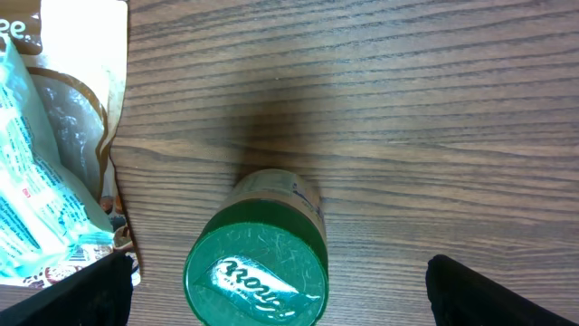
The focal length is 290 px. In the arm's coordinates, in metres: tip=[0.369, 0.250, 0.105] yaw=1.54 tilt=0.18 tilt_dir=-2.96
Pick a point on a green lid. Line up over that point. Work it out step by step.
Green lid: pixel (256, 272)
Spot straight below the gripper: (289, 224)
Offset right in the picture ≈ -0.013 m
Offset up in the picture ≈ -0.018 m
Picture right, in the arm's axes = (cos(yaw), sin(yaw)) = (cos(1.54), sin(1.54)) = (0.031, 1.000)
Picture up, in the arm's axes = (-sin(yaw), cos(yaw)) = (-1.000, 0.031)
Move = offset right × picture right + offset up × picture up = -0.013 × (0.031, 1.000) + (-0.018) × (-1.000, 0.031) = (0.018, -0.014) m
New position = tip + move = (0.369, 0.250) + (0.018, -0.014) = (0.387, 0.236) m
Distance to move = √(0.018² + (-0.014)²) = 0.023 m
Lined up to begin with (within 0.02 m)? 0.023 ≥ 0.02, so no
